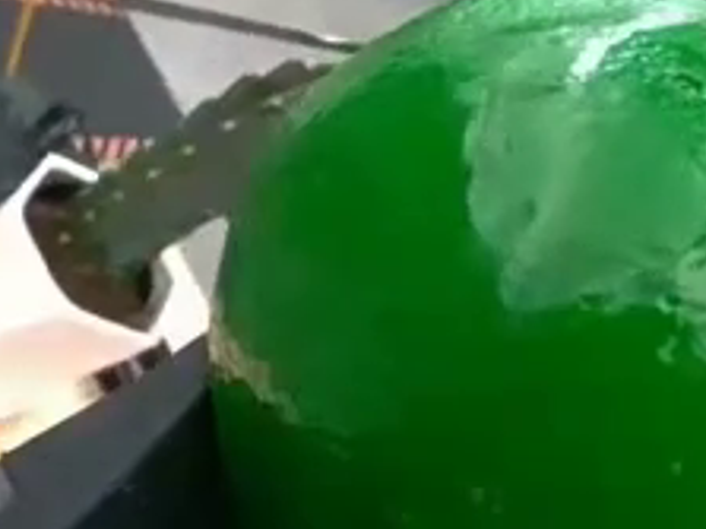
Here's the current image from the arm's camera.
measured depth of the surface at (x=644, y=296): 2.7 in.
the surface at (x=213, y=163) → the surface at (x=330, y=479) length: 21.5 in.
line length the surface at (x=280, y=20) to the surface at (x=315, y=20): 12.2 in.
